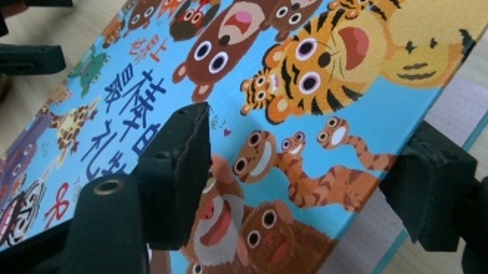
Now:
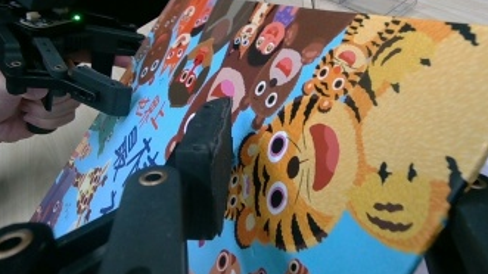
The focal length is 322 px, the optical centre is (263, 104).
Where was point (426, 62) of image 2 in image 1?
moved
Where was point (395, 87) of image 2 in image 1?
moved
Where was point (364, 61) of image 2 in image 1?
moved
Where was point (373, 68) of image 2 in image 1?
moved
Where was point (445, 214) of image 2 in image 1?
on the gripper
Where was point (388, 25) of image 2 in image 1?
moved
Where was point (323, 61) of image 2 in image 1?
moved
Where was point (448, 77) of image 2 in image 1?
moved
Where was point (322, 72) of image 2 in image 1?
moved
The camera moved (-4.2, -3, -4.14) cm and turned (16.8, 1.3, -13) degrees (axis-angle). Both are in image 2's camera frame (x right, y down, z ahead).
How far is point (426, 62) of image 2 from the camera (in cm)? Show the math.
In image 1: it moved, so can't triangulate
Depth by eye ≈ 6.9 cm
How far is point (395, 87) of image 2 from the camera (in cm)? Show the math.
In image 1: it moved, so can't triangulate
Depth by eye ≈ 7.1 cm
